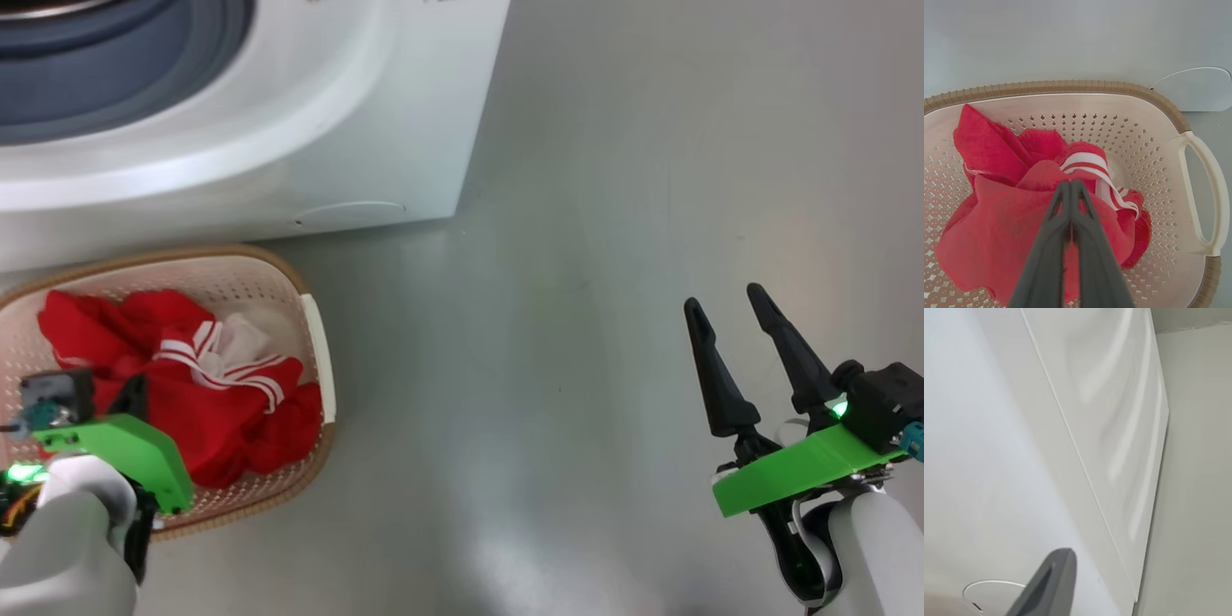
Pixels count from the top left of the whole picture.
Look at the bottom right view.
Between the spot at <1210, 500> and the spot at <1186, 597>, the nearer to the camera turns out to be the spot at <1186, 597>.
From the lens, the spot at <944, 556> is about 37 cm away.
The range from the camera to the spot at <1122, 456> is 42 cm.
The depth of the spot at <1219, 419> is 64 cm.
In this photo, of the spot at <1098, 608> and the spot at <1194, 391>, the more distant one is the spot at <1194, 391>.
The vector from the spot at <1122, 456> to the spot at <944, 556> has a length of 18 cm.
